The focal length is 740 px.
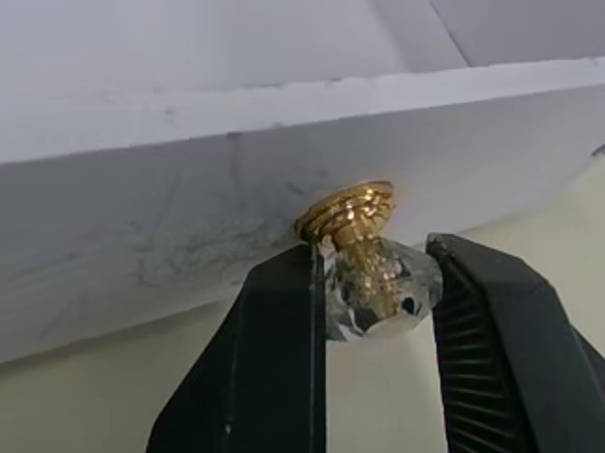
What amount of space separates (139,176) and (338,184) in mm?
30

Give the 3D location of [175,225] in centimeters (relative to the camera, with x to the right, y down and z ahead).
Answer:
(-1.4, 0.0, 8.0)

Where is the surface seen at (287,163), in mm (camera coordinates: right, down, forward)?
(-2, -7, 78)

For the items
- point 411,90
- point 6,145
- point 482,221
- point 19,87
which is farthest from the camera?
point 482,221

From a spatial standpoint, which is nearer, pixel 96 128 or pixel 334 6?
pixel 96 128

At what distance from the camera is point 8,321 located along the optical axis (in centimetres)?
8.4

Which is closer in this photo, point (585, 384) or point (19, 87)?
point (585, 384)

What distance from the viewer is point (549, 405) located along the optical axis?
65mm

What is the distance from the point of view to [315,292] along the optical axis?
0.265 feet

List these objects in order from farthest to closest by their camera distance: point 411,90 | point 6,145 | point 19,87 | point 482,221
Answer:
point 482,221, point 19,87, point 411,90, point 6,145

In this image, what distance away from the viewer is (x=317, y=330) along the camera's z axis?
7.4cm

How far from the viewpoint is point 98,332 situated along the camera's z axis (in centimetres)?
10.1

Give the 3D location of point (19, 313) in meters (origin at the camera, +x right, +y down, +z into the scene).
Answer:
(-0.031, 0.010, 0.083)

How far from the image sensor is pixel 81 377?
3.88 inches

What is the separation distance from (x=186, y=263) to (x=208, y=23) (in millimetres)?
67

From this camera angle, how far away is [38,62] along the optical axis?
0.121 metres

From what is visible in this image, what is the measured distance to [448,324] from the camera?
0.293 feet

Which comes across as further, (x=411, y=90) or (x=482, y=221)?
(x=482, y=221)

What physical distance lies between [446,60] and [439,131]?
0.260ft

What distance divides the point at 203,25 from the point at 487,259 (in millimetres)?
80

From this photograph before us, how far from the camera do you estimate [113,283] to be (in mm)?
86

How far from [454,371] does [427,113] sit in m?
0.030
